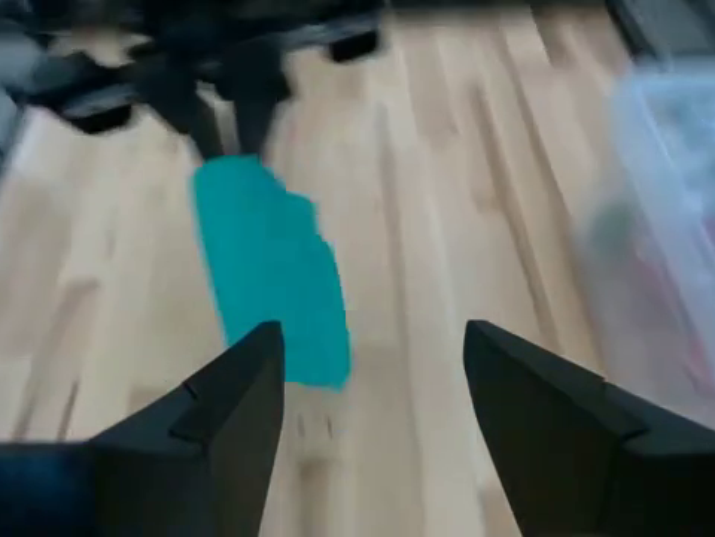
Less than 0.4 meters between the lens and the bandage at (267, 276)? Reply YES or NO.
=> YES
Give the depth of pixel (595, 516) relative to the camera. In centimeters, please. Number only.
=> 6.4
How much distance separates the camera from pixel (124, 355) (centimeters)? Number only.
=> 39.6
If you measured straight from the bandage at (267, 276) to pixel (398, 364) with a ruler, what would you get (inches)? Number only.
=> 7.3
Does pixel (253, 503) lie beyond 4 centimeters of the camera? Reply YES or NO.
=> YES
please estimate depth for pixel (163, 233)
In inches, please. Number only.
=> 18.3
